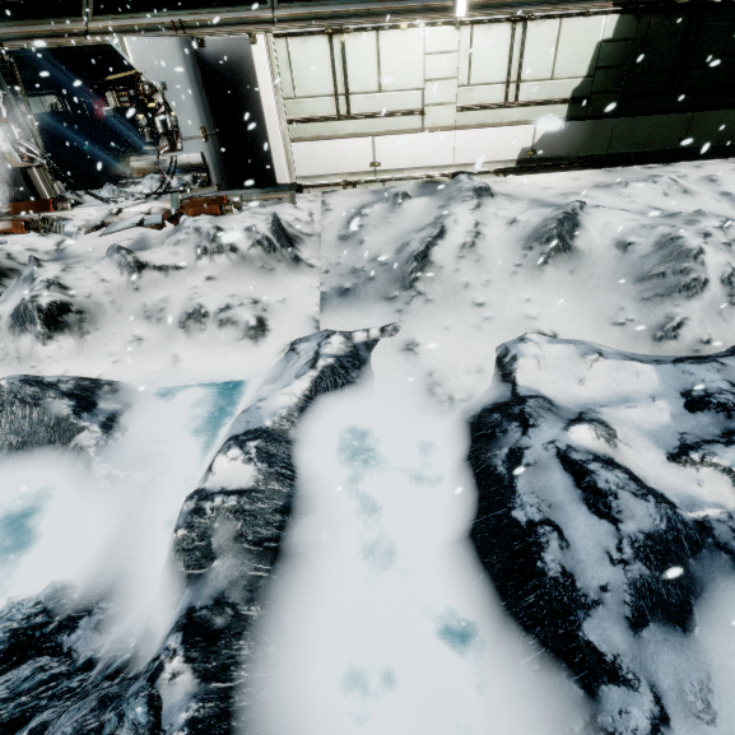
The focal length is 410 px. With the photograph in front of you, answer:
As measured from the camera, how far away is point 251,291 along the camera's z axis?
654cm

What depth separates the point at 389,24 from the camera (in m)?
7.90

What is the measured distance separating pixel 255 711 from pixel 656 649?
260 cm

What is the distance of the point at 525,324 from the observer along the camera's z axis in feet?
18.4

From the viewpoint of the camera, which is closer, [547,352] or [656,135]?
[547,352]

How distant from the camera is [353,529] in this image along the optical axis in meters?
3.73

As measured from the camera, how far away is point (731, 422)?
3.85 meters

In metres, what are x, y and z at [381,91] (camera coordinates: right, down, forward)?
(0.30, -5.72, 8.51)

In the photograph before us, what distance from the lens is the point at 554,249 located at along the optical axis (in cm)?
631

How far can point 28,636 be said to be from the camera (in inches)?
114

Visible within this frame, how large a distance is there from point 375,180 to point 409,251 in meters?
3.88

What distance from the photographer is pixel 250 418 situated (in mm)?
4633

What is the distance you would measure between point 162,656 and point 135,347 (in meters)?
4.35

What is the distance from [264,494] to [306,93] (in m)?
8.31

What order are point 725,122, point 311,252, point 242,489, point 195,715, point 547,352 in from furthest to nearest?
1. point 725,122
2. point 311,252
3. point 547,352
4. point 242,489
5. point 195,715

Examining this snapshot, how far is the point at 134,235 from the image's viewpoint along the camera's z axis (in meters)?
8.28

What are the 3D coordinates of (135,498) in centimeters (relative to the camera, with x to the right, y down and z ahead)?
(-229, 130, 408)

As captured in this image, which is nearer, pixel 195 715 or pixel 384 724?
pixel 195 715

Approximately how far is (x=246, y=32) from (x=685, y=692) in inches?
434

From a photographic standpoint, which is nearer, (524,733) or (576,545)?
(524,733)

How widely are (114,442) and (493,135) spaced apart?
9.38m

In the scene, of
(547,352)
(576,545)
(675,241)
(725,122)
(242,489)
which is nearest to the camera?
(576,545)

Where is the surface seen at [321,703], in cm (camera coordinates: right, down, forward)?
(-31, 227, 273)
